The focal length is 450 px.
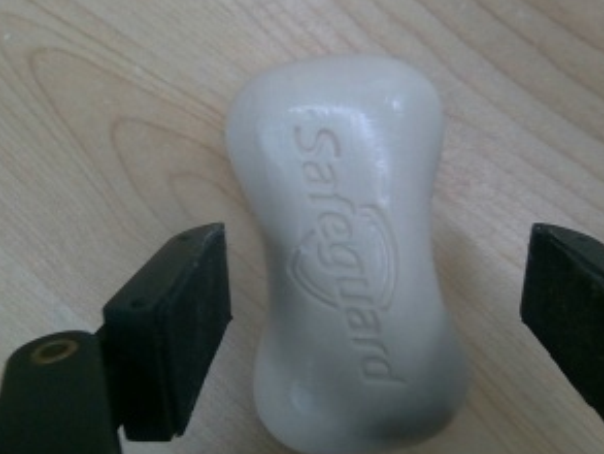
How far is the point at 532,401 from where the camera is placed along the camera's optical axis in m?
0.12

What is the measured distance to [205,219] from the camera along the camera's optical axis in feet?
0.42

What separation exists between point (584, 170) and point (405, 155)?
0.202 ft

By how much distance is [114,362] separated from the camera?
0.07 meters

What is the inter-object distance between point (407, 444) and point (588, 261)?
57 millimetres

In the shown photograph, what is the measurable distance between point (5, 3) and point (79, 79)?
0.095 feet

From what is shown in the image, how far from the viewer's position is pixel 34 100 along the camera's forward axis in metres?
0.13

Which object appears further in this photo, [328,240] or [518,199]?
[518,199]

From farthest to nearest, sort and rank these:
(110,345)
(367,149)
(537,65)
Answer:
1. (537,65)
2. (367,149)
3. (110,345)

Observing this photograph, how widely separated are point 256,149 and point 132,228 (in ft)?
0.17

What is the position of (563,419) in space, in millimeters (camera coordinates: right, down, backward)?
(74, 55, -120)

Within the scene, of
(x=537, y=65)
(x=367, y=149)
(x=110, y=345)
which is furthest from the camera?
(x=537, y=65)

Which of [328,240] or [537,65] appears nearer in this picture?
[328,240]

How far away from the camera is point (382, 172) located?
0.09 meters

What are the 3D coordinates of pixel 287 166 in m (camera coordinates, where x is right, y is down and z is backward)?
(-0.003, -0.013, -0.094)

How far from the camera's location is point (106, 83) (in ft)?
0.42

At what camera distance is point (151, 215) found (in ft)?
0.42

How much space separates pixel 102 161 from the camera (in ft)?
0.42

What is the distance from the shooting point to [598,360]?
7.0cm

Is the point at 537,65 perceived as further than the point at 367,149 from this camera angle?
Yes

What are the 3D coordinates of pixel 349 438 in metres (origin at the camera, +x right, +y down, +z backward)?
(0.011, 0.046, -0.097)

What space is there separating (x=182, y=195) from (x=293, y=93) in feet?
0.16

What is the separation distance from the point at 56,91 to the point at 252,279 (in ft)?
0.25
